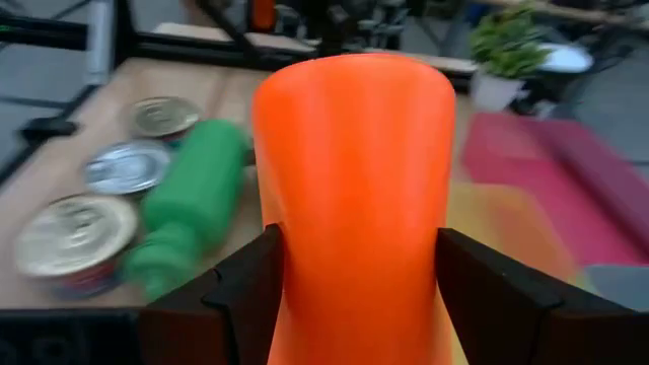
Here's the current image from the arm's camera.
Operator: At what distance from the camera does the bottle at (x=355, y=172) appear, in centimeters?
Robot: 9.0
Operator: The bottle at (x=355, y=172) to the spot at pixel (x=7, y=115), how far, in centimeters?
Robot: 213.7
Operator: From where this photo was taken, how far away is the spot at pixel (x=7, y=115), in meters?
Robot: 1.548
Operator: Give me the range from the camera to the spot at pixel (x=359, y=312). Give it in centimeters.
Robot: 9.2
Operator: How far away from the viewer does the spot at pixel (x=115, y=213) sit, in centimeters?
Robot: 28.3
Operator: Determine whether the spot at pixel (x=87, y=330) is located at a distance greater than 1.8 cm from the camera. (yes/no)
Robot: yes
